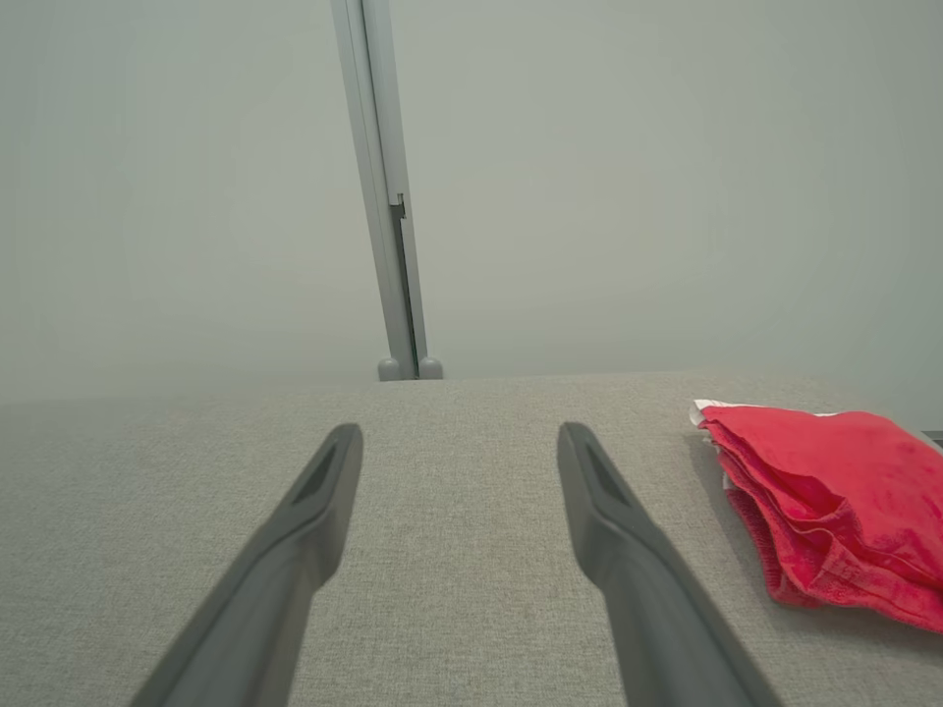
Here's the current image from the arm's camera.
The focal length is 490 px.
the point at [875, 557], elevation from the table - 3.3 centimeters.
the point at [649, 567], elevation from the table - 16.5 centimeters.
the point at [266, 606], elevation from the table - 17.1 centimeters.
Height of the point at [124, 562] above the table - 0.0 centimeters.
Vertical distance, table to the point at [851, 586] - 3.2 centimeters.
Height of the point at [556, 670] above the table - 0.0 centimeters.
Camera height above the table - 22.6 centimeters.
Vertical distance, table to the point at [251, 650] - 17.1 centimeters.
